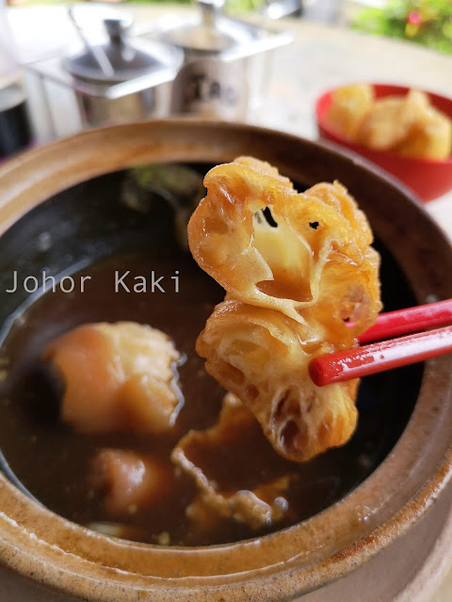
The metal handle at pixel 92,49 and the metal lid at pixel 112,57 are 16 millimetres apart.
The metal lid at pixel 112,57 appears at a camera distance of 598 millimetres.
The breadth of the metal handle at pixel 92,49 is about 11 millimetres.
